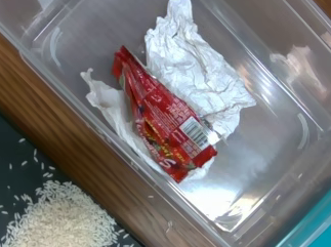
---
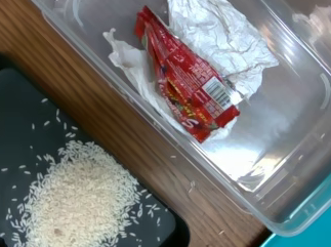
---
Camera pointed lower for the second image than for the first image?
yes
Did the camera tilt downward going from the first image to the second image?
yes
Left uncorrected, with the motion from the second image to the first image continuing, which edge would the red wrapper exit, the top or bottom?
bottom
